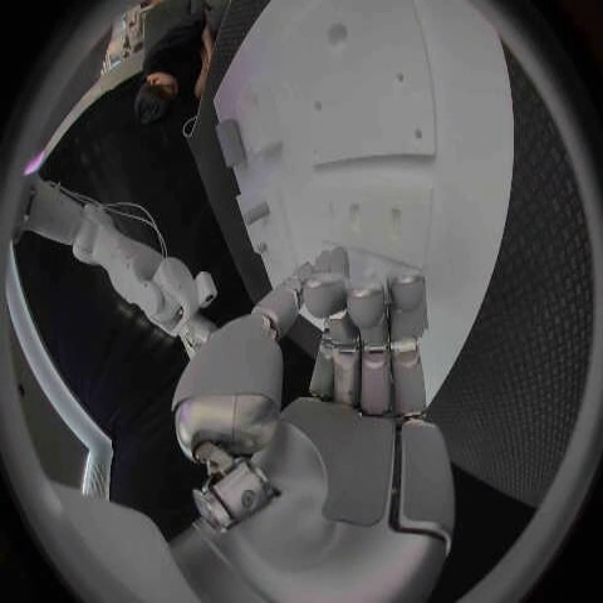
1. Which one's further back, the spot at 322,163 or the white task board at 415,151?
the spot at 322,163
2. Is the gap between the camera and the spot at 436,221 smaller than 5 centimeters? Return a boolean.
false
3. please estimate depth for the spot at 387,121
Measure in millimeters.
78 millimeters
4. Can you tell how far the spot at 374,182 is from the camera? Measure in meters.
0.110 meters
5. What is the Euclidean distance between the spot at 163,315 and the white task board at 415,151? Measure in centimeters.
41.0 centimeters
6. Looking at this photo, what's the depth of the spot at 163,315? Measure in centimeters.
27.2 centimeters
